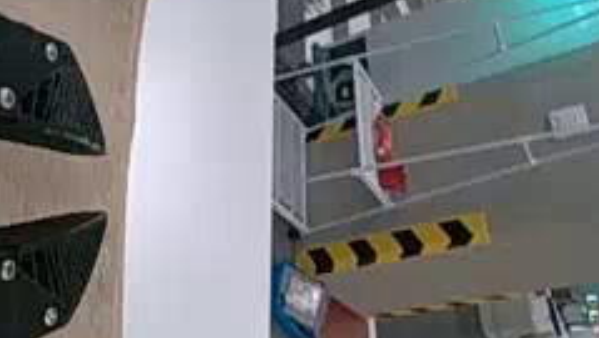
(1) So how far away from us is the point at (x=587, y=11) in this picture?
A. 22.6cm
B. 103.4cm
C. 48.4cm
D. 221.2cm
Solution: D
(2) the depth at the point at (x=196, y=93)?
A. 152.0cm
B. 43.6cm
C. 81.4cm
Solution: B
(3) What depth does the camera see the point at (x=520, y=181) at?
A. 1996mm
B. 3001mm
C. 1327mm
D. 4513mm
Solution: A
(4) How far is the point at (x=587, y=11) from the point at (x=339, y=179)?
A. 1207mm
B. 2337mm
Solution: A
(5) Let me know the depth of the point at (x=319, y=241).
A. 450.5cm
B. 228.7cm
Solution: B
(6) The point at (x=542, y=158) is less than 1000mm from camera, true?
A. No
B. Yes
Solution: A
